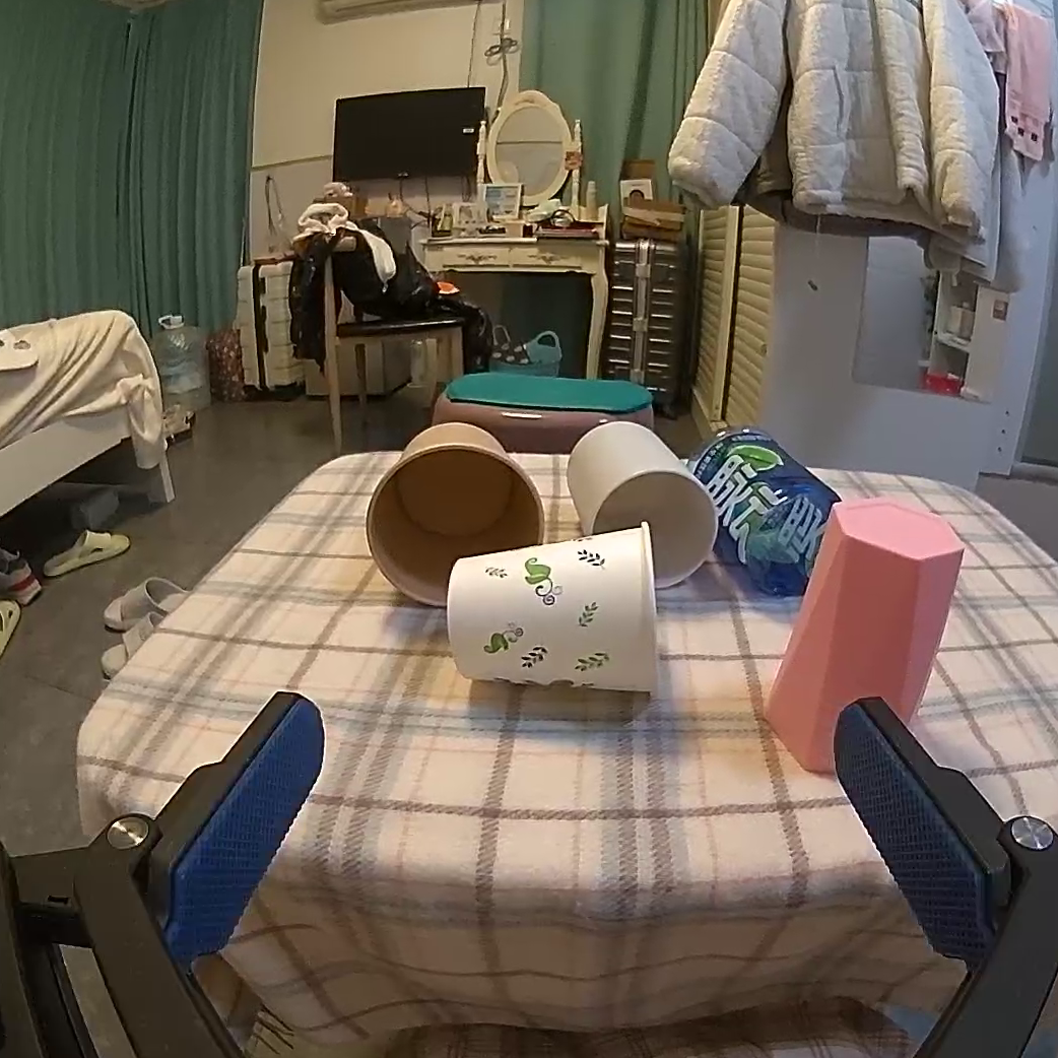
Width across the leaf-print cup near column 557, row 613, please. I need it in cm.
5.5 cm
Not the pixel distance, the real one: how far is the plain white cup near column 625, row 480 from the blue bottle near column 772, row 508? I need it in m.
0.077 m
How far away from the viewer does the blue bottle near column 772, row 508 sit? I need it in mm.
312 mm
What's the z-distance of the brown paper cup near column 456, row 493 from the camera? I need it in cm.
36.9 cm
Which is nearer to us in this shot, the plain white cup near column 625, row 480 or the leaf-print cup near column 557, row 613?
the leaf-print cup
